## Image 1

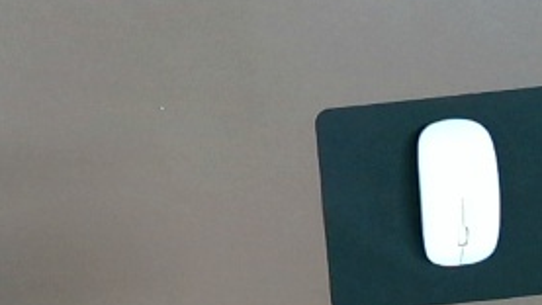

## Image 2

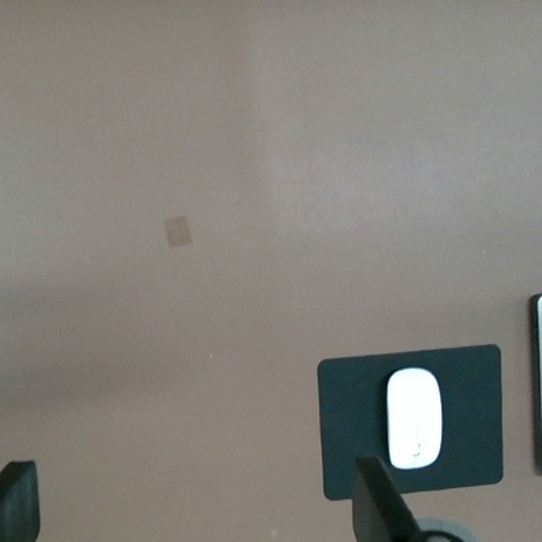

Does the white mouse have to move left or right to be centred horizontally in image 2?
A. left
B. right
A
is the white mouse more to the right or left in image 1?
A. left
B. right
B
